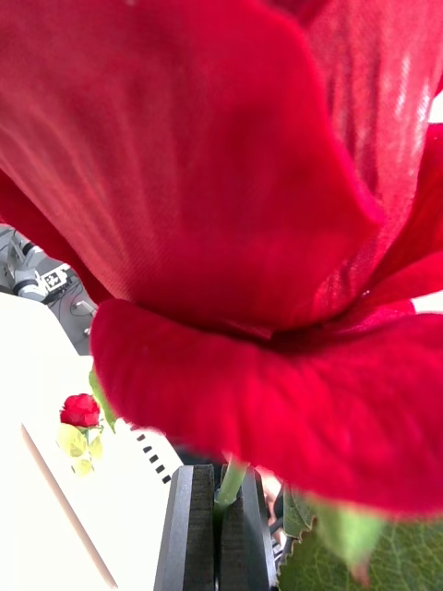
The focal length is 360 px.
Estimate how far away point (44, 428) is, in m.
0.57
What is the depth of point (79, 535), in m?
0.52
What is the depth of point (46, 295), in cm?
211.3
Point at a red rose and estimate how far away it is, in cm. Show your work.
Location: (78, 409)
Endpoints: (79, 394), (79, 426)
Apparent size = 426 - 394 = 32 px
Actual size ≈ 5.4 cm
Depth = focal length · actual size / apparent size = 360 · 5.4 / 32 = 60.8 cm
